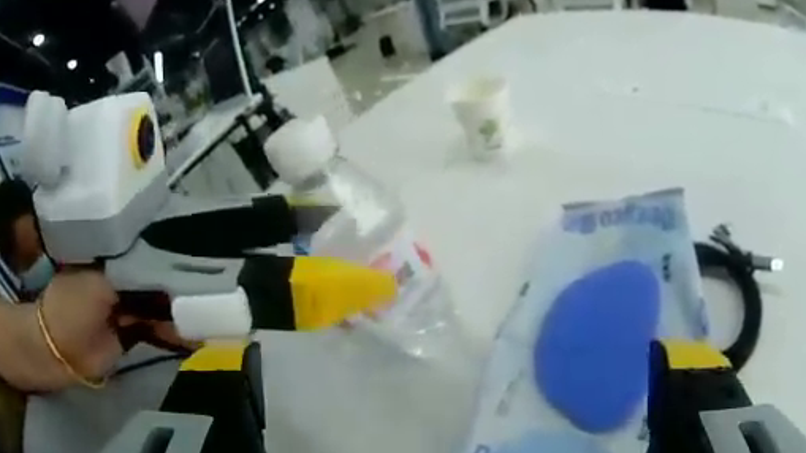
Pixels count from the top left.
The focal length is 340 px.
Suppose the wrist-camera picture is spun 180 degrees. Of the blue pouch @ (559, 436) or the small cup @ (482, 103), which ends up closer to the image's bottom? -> the small cup
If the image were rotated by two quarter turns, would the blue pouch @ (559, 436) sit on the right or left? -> left
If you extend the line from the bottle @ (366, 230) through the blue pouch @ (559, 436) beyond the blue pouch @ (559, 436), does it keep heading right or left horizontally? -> right
